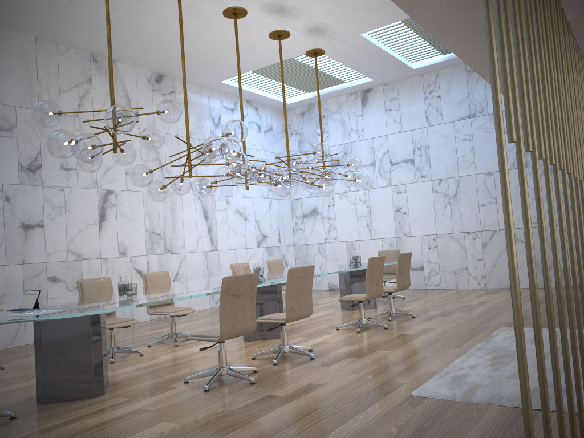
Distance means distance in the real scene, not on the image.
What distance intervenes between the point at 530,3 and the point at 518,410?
2.65 metres

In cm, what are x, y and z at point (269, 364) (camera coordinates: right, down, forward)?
(-24, 153, 533)

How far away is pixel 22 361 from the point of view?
21.4 feet

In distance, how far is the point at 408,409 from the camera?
3607mm

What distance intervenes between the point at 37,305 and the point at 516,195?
30.7 ft

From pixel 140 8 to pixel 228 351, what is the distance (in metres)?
5.30

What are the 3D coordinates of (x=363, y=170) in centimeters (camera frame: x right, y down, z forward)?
(179, -121, 1268)

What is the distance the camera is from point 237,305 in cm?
465

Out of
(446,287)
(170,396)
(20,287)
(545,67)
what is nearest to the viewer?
(545,67)

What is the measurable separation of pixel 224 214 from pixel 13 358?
579cm

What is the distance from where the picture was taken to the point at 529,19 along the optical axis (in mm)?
1864

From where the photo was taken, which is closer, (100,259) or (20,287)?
(20,287)

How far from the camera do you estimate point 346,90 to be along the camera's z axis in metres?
12.7

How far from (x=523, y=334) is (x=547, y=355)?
4.05m

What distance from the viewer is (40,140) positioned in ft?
27.3

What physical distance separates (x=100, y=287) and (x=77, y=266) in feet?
7.90

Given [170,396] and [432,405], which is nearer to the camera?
[432,405]

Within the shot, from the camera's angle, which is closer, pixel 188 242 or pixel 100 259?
pixel 100 259

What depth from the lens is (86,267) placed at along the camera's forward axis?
8774 millimetres

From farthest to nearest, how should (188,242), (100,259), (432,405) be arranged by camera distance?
(188,242)
(100,259)
(432,405)

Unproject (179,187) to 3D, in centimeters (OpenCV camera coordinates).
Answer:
(-146, -41, 659)

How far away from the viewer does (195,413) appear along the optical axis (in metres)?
3.85

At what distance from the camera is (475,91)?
1111 cm
